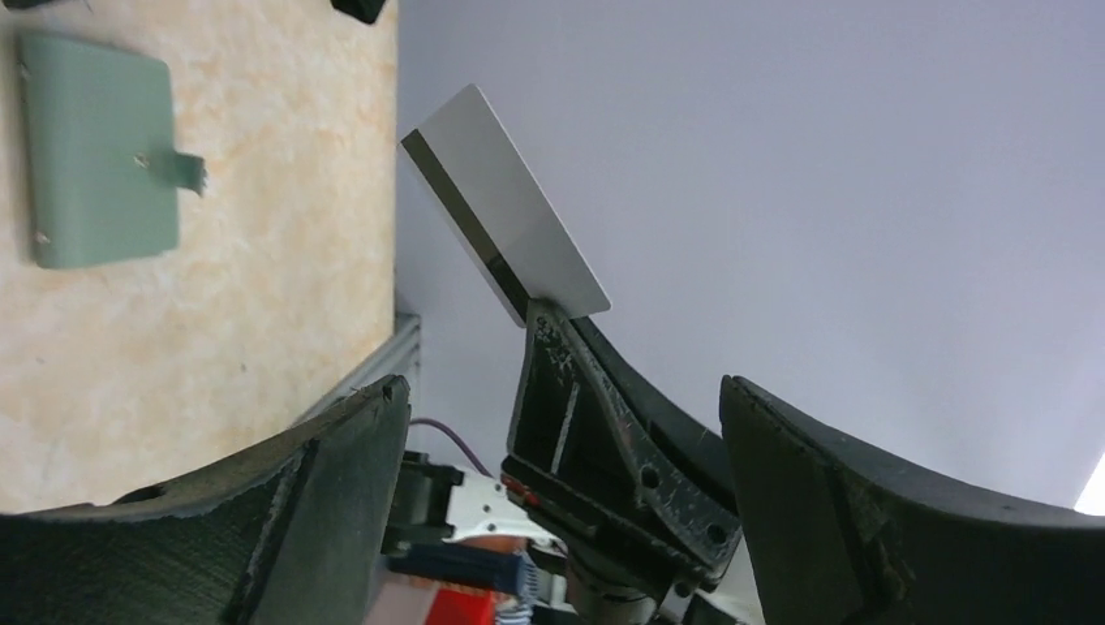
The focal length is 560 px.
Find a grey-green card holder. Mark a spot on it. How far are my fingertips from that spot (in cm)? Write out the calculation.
Where the fingertips would meet: at (562, 385), depth ≈ 14.9 cm
Grey-green card holder: at (98, 150), depth ≈ 27.4 cm
Ahead = object depth - fingertip depth = 27.4 - 14.9 = 12.5 cm
Right of the fingertips ≈ -22.9 cm
Down from the fingertips ≈ -9.9 cm
Distance = √(ahead² + right² + down²) = √(12.5² + (-22.9)² + (-9.9)²) = 27.9 cm
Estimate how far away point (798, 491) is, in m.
0.097
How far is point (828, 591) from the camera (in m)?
0.086
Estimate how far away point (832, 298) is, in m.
0.705
